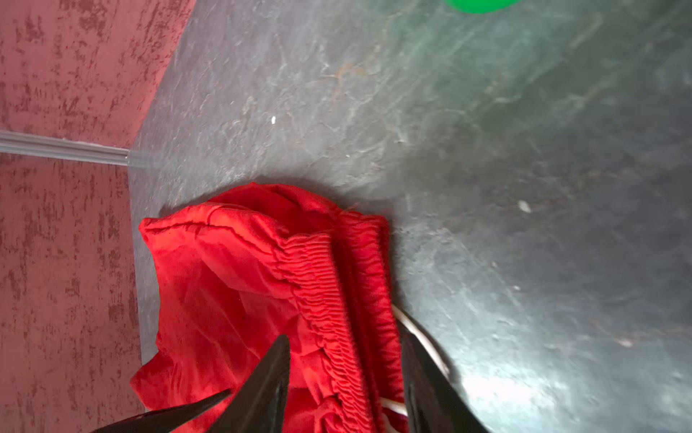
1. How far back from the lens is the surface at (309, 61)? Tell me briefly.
8.9 inches.
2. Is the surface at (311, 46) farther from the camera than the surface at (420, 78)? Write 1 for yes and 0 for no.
1
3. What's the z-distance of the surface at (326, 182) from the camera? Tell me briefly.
Maybe 8.4 inches.
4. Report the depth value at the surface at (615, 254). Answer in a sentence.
It's roughly 4.2 inches from the lens.
